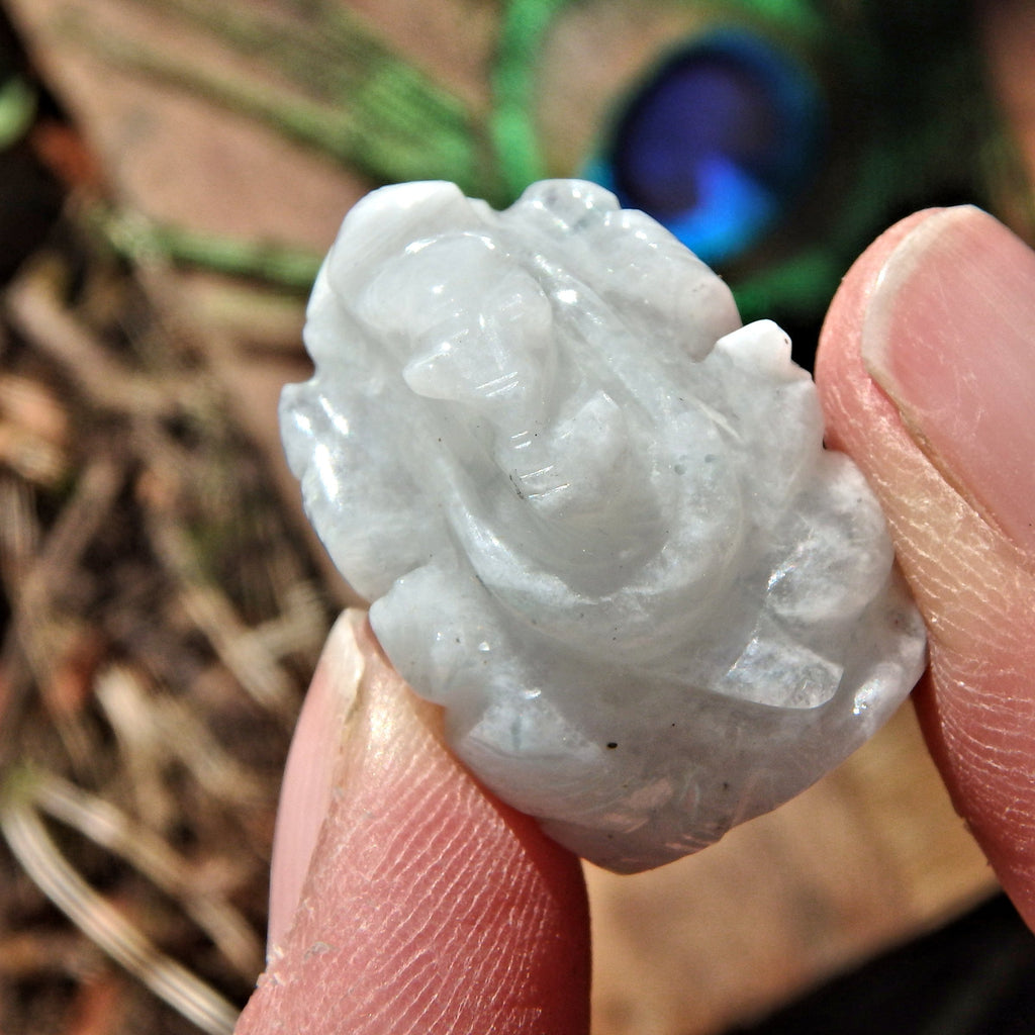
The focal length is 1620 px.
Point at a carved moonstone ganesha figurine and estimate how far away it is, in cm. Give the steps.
Pixel: (592, 516)
Opposite edges: (364, 201), (793, 790)
Apparent span = sqrt((793 - 364)**2 + (790 - 201)**2) = 729 px
Actual span ~ 2.7 cm
Distance from the camera = focal length * actual span / apparent span = 1620 * 2.7 / 729 = 6.0 cm
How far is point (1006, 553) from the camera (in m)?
0.062
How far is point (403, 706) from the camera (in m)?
0.064
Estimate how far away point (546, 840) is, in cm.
6.6
